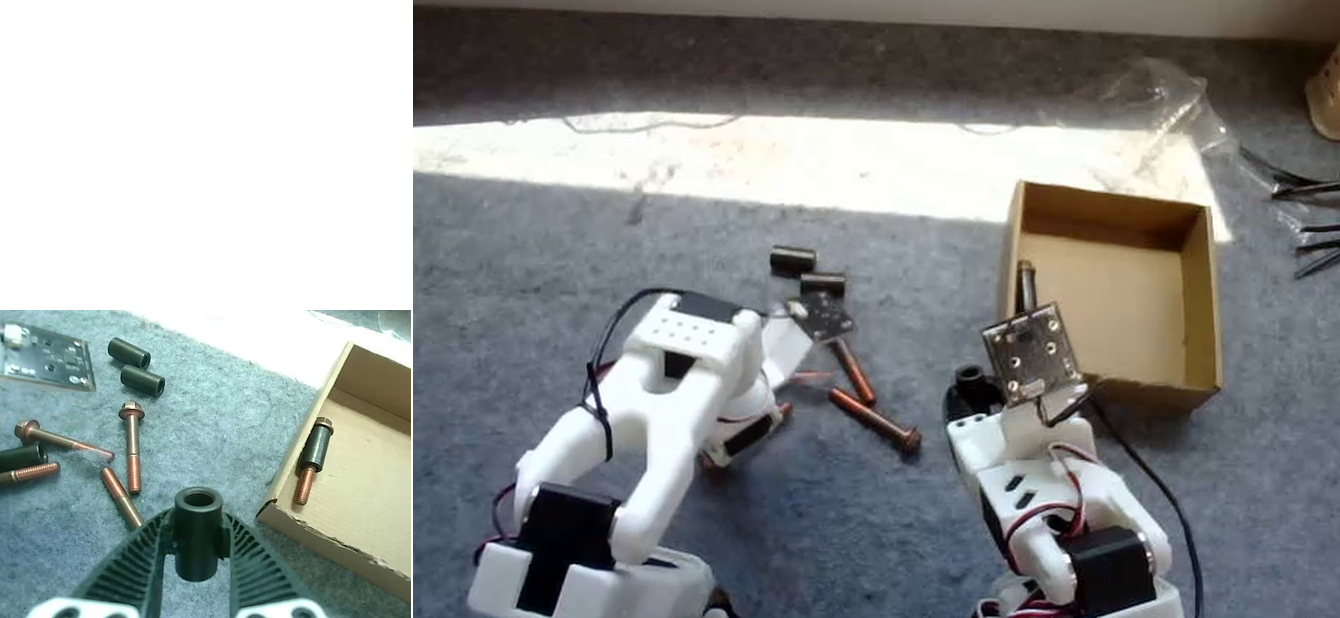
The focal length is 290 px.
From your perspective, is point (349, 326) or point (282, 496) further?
point (349, 326)

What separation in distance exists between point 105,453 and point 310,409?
0.17m

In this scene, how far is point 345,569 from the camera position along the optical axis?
0.679ft

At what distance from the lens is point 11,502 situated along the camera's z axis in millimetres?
210

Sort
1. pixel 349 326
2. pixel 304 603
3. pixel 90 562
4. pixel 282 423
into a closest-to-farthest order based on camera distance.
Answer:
pixel 304 603
pixel 90 562
pixel 282 423
pixel 349 326

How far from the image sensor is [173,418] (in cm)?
24.8

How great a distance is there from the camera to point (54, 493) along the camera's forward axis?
0.21m

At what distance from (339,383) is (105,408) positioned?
0.685 ft

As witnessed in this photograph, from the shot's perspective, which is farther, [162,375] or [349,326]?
[349,326]

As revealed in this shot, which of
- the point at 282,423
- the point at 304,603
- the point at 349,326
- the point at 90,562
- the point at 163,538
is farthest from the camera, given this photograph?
the point at 349,326

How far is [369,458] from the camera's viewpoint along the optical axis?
0.24 m

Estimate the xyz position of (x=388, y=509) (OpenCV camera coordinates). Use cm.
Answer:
(13.7, 3.5, 22.7)

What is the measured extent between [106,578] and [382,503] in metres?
0.22

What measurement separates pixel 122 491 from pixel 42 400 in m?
0.11

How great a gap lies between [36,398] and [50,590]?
15.5 centimetres

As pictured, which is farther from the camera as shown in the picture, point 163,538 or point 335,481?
point 335,481

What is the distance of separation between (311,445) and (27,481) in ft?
0.71

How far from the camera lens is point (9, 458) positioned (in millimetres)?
210

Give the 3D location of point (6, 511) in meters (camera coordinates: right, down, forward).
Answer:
(-0.148, 0.034, 0.208)

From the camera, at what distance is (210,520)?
4.41 inches

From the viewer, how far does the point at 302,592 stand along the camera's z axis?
0.08 metres

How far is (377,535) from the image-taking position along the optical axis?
0.22 meters

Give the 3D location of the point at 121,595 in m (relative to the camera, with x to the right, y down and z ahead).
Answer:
(-0.025, 0.036, 0.080)
